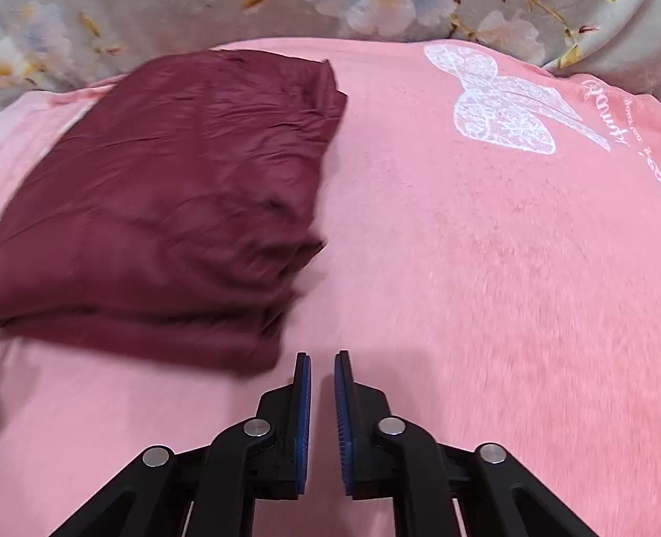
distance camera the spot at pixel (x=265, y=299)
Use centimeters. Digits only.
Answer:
11.6
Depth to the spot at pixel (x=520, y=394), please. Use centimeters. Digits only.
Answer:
12.2
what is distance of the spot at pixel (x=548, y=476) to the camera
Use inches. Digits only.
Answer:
3.8
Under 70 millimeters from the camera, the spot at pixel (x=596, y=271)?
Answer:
no
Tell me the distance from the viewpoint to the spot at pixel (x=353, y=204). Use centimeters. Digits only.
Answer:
20.6
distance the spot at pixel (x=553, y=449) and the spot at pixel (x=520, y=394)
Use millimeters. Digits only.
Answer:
32
